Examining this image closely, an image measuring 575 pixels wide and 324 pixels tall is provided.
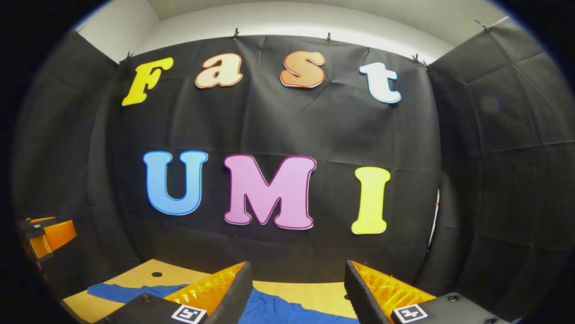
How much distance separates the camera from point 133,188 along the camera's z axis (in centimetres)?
74.4

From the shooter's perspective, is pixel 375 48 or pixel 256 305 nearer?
pixel 256 305

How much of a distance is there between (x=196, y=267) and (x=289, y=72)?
1.130m

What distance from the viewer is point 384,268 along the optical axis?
2.284 ft

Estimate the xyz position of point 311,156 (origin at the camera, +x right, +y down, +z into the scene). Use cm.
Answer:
(9.5, -2.4, 76.1)

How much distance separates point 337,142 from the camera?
76.9 centimetres

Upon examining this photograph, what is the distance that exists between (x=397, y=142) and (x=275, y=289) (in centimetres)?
89.0

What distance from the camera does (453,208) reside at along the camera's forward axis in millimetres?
628

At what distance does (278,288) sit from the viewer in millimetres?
672

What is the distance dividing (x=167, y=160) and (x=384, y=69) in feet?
3.790

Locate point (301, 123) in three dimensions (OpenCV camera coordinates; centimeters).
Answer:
(5.6, -18.1, 78.5)

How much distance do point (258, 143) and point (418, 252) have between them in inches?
36.75

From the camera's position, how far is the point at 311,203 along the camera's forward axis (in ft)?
2.410

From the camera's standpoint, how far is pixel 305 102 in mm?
802

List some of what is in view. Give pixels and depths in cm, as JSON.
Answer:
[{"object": "sleeve", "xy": [317, 322], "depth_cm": 41.9}]

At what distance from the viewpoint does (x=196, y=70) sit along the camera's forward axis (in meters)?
0.801

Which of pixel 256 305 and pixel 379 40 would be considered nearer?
pixel 256 305

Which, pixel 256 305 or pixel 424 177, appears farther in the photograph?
pixel 424 177
